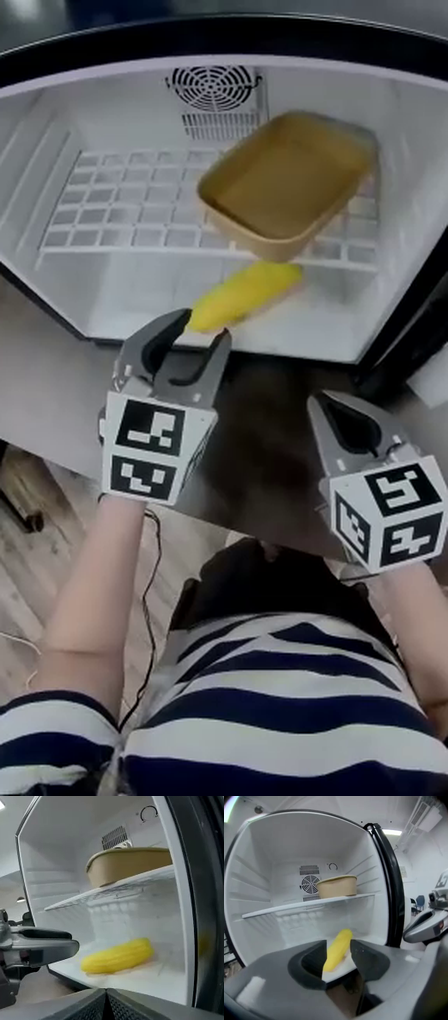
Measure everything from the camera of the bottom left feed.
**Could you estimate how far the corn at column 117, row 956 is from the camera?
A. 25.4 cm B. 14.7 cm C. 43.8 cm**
A. 25.4 cm

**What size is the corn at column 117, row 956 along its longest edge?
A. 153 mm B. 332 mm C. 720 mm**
A. 153 mm

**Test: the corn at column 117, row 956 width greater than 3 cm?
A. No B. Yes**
B. Yes

